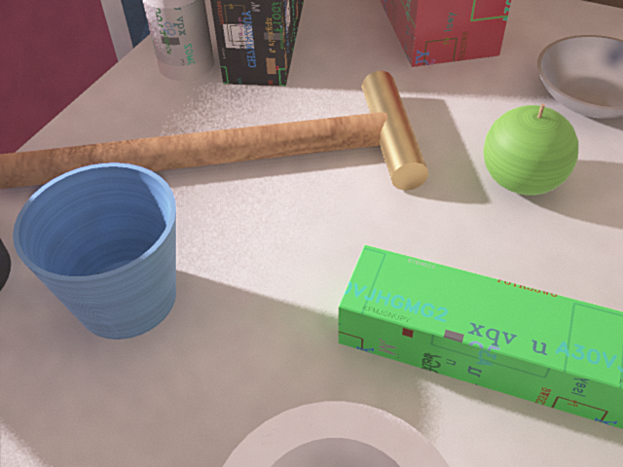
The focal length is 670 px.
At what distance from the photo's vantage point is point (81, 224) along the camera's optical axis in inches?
16.28

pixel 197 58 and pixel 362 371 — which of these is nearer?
pixel 362 371

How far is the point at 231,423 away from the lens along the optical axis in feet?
1.208

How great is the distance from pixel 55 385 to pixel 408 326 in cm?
20.4

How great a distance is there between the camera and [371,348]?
0.391m

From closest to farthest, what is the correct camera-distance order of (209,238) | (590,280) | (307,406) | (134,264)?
(307,406) < (134,264) < (590,280) < (209,238)

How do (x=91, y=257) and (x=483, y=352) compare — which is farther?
(x=91, y=257)

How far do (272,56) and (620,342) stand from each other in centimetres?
34.3

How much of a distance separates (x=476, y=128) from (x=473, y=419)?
0.248 m

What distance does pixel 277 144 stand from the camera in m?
0.493

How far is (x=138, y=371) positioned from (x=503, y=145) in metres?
0.273

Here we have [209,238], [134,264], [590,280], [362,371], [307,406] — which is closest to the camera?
[307,406]

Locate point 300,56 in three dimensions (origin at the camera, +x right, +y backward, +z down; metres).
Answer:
(-0.010, -0.599, -0.157)

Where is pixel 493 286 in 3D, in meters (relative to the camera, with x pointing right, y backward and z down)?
(0.102, -0.377, 0.030)

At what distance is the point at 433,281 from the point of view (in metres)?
0.381

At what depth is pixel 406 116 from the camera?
1.658 ft

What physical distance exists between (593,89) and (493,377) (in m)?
0.299

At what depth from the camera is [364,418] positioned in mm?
316

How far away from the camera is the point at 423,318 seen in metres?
0.364

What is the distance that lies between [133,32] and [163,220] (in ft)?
6.769

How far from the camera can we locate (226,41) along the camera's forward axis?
542mm

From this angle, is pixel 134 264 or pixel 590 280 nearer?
pixel 134 264

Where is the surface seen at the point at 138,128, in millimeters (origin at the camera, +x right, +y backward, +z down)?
(-138, -539, -84)
